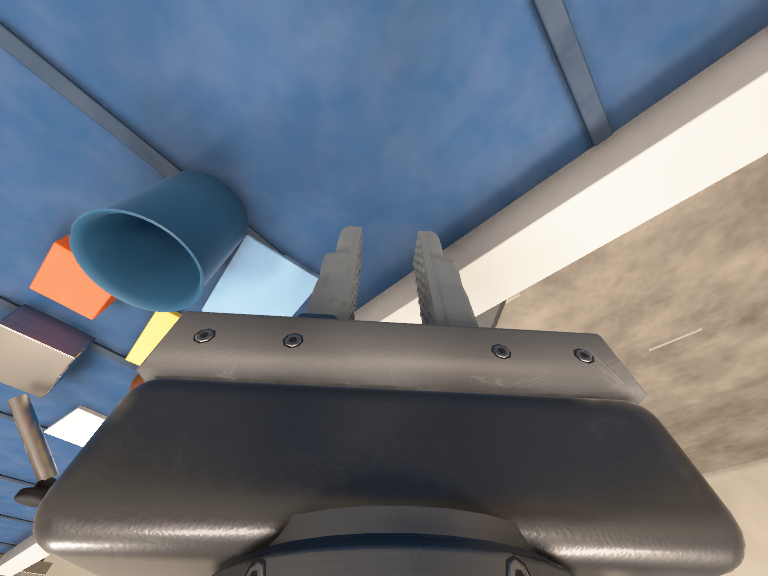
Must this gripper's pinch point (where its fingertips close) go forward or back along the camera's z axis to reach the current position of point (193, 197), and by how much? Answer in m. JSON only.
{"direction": "forward", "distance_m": 0.072}

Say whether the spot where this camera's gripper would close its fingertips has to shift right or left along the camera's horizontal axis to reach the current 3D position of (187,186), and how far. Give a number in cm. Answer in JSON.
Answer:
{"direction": "left", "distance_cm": 16.1}

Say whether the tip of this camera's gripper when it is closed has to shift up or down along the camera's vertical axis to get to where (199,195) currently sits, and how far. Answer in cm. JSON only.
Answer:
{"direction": "up", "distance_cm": 5.1}

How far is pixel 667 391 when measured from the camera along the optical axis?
6.171ft

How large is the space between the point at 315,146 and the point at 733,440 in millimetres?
3563

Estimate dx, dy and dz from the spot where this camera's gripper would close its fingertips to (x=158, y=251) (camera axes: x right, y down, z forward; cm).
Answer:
(-20.7, -1.0, 11.0)

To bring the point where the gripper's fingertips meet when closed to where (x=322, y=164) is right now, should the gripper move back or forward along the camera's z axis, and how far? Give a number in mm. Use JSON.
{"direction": "forward", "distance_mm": 105}

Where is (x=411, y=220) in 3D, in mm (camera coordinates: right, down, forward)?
(27, -67, 298)

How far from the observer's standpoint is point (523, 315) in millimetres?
1505

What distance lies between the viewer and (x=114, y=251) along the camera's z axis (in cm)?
23.4

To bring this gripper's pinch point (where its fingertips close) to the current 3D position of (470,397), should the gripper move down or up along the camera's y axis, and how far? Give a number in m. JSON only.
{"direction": "down", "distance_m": 0.046}

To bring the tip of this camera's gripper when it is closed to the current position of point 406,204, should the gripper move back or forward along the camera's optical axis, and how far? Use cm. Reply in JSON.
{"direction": "forward", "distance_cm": 12.6}

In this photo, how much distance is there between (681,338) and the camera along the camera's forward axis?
1601 millimetres

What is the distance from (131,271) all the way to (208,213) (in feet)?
0.265

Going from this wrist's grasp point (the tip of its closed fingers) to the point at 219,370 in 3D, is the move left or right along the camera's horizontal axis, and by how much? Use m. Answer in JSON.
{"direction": "left", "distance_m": 0.037}

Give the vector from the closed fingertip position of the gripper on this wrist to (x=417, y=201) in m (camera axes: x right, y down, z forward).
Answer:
(0.030, -0.060, 0.125)

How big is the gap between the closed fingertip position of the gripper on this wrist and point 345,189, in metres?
0.142

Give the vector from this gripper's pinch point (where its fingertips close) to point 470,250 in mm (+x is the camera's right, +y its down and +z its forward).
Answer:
(79, -12, 120)

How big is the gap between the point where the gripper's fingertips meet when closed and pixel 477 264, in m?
0.135

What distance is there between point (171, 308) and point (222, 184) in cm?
11.7
